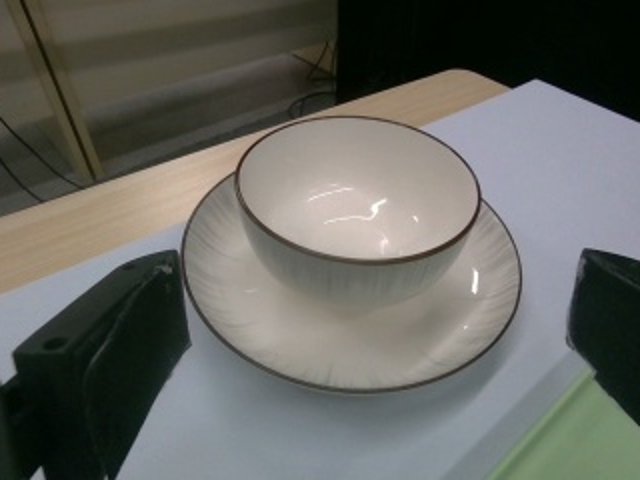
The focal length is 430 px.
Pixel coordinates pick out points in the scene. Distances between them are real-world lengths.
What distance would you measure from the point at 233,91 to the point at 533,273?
155.2 centimetres

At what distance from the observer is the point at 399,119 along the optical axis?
1.433 feet

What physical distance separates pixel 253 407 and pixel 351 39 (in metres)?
1.232

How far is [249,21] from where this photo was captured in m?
1.417

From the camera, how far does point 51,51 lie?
1142 mm

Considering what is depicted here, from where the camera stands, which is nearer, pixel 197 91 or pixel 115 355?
pixel 115 355

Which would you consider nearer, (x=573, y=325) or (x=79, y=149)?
(x=573, y=325)

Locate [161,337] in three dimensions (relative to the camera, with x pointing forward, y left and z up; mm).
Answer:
(80, 29, -18)

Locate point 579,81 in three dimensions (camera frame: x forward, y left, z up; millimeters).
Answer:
(801, -490, 301)

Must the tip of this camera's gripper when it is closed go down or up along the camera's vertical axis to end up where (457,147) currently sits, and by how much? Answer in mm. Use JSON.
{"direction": "up", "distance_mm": 85}

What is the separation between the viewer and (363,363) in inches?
8.14

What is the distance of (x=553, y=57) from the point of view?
32.55 inches

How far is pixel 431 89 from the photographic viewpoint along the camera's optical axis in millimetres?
489

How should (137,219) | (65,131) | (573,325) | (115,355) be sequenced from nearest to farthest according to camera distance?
1. (115,355)
2. (573,325)
3. (137,219)
4. (65,131)

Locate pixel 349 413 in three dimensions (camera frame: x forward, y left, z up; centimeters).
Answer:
(19.5, -1.3, -7.8)

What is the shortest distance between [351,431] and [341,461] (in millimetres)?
13

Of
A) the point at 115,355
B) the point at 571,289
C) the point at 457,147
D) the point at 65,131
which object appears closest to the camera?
the point at 115,355

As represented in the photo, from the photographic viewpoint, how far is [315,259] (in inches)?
6.60

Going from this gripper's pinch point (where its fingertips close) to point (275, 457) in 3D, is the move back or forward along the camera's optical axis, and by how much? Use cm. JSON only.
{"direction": "forward", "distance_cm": 6.8}

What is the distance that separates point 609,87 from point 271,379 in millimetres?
848

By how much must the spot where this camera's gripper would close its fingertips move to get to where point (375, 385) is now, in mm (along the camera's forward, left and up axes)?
(75, -11, -57)

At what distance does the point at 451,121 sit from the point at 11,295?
0.357m

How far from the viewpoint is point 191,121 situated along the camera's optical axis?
1553mm

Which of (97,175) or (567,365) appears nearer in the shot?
(567,365)

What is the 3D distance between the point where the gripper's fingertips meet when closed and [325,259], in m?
0.056

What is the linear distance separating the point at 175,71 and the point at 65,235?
122.3cm

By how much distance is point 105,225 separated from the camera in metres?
0.316
